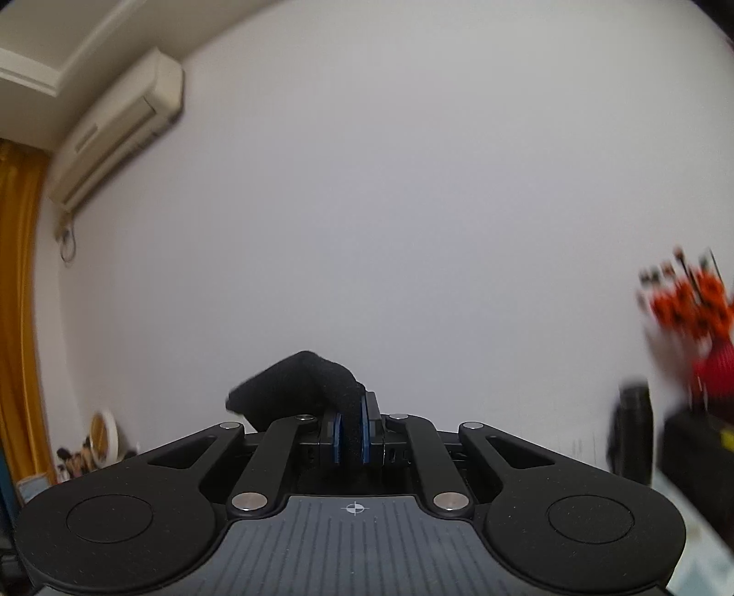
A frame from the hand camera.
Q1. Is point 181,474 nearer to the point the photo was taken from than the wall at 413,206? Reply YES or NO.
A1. YES.

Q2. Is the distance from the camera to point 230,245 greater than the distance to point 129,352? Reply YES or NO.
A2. NO.

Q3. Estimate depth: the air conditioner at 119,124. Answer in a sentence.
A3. The photo places the air conditioner at 119,124 at a depth of 90.6 centimetres.

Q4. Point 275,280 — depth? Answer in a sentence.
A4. Point 275,280 sits 81.3 centimetres from the camera.

